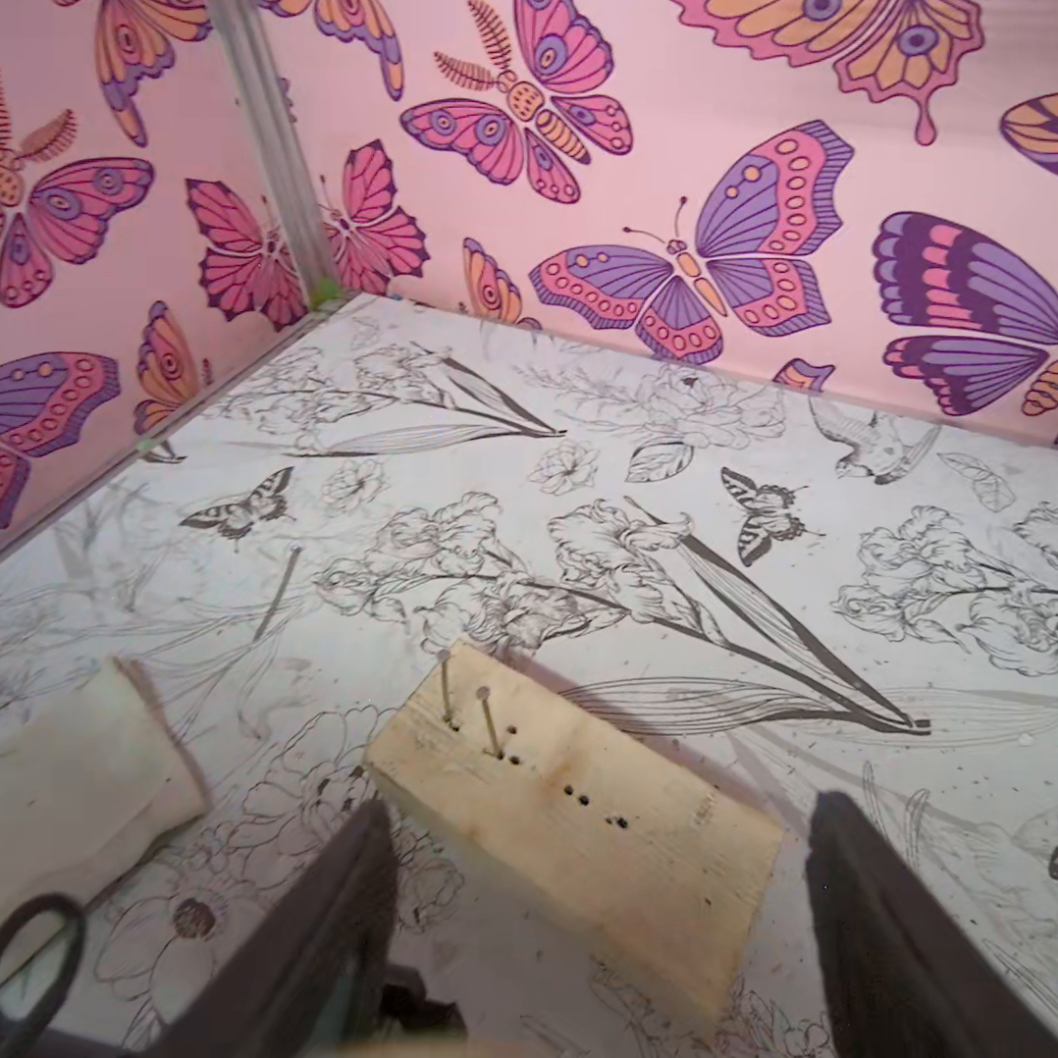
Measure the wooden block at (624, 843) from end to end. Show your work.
Real span ~ 19.9 cm
Edge pixels: (420, 686), (746, 937)
Span in pixels = sqrt((746 - 420)**2 + (937 - 686)**2) = 411 px
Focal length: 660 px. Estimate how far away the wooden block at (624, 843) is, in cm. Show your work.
Depth = focal length * real span / span in pixels = 660 * 19.9 / 411 = 32.0 cm
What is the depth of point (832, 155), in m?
0.53
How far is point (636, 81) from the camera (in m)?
0.56
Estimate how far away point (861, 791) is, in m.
0.36
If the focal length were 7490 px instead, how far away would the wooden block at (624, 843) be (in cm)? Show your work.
Depth = focal length * real span / span in pixels = 7490 * 19.9 / 411 = 362.7 cm
